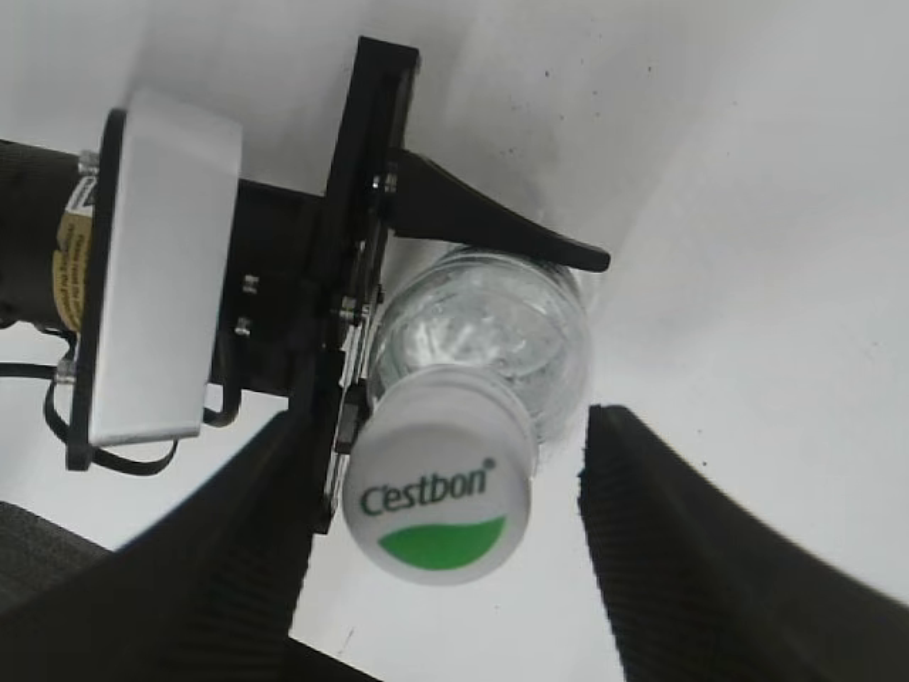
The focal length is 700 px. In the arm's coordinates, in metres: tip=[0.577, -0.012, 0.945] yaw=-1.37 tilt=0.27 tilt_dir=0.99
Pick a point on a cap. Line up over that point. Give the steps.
Cap: pixel (438, 488)
Spot straight below the gripper: (451, 461)
Offset right in the picture ≈ 0.000 m
Offset up in the picture ≈ -0.002 m
Picture right, in the arm's axes = (cos(yaw), sin(yaw)) = (cos(-1.37), sin(-1.37)) = (0.199, -0.980)
Picture up, in the arm's axes = (-sin(yaw), cos(yaw)) = (0.980, 0.199)
Move = offset right · picture right + offset up · picture up = 0.000 · (0.199, -0.980) + (-0.002) · (0.980, 0.199) = (-0.002, 0.000) m
Goal = tip + move = (0.577, -0.012) + (-0.002, 0.000) = (0.575, -0.012) m
Length of the move = √((-0.002)² + 0.000²) = 0.002 m
Lined up to begin with (within 0.02 m)? 0.002 < 0.02, so yes
